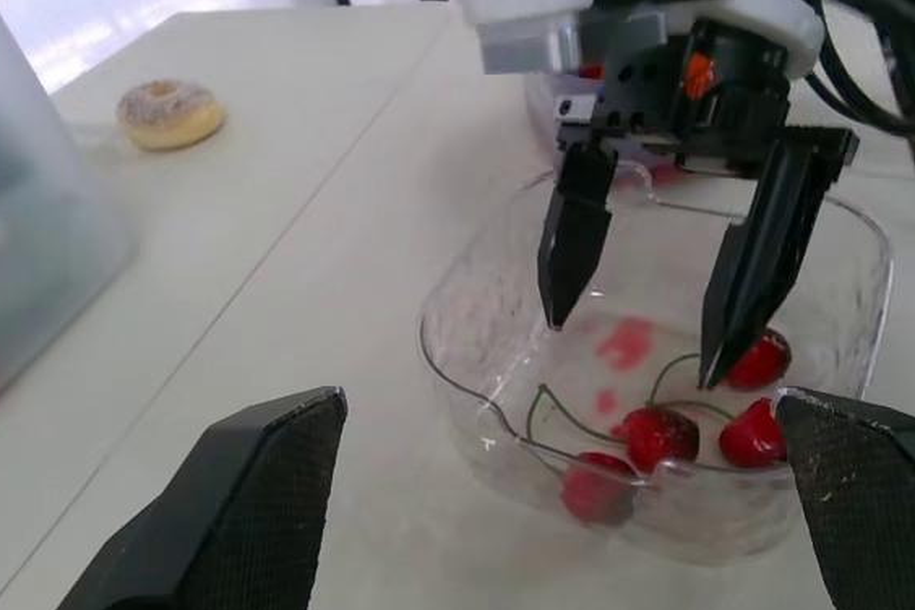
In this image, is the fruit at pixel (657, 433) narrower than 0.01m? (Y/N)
N
